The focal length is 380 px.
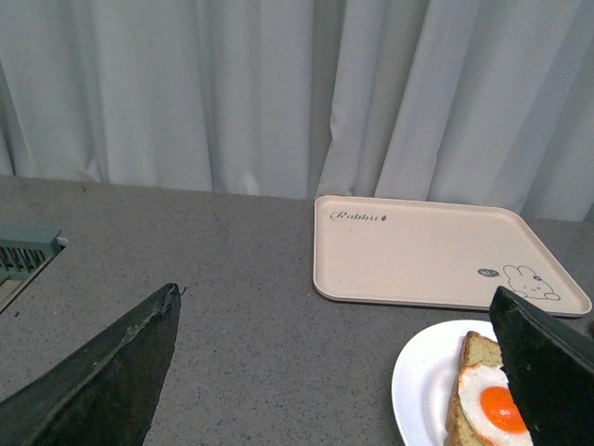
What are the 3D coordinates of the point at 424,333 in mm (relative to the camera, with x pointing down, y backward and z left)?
(121, -406, -140)

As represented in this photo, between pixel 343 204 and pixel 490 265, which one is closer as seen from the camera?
pixel 490 265

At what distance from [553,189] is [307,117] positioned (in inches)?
18.56

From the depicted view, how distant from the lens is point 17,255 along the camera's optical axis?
566 millimetres

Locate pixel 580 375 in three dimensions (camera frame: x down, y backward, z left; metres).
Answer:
(0.029, -0.070, -0.054)

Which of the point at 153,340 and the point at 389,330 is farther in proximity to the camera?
the point at 389,330

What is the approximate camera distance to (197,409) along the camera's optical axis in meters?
0.350

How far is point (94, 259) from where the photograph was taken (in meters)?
0.528

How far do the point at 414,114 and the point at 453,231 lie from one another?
0.688ft

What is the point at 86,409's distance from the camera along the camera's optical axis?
62mm

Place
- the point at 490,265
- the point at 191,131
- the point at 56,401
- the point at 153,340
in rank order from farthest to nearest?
the point at 191,131 → the point at 490,265 → the point at 153,340 → the point at 56,401

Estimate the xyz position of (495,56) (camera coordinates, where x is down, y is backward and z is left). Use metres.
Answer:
(-0.248, -0.556, -0.296)

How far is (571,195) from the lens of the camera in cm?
68.2

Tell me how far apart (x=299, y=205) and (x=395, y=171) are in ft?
0.596

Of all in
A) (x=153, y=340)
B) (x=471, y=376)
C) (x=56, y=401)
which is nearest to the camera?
(x=56, y=401)

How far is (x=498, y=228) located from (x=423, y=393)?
0.414 metres

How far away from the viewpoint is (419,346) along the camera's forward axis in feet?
1.294

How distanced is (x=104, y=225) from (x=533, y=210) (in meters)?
0.772

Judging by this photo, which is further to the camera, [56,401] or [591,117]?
[591,117]

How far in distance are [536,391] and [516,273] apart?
1.818 feet

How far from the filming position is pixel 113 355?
0.230 feet

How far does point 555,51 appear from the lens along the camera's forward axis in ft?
1.780

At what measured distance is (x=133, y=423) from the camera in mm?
77
